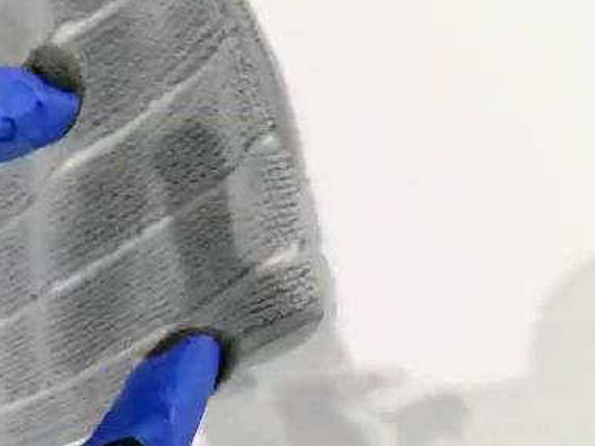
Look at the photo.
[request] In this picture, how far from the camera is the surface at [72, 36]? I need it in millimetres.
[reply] 176 mm
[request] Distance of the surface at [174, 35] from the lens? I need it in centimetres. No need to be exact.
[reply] 17 cm
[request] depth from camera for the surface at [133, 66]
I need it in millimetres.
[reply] 171 mm
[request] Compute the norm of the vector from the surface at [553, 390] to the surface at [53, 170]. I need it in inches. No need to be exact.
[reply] 5 in
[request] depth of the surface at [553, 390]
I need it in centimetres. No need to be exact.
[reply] 16 cm
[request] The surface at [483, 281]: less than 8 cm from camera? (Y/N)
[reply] N
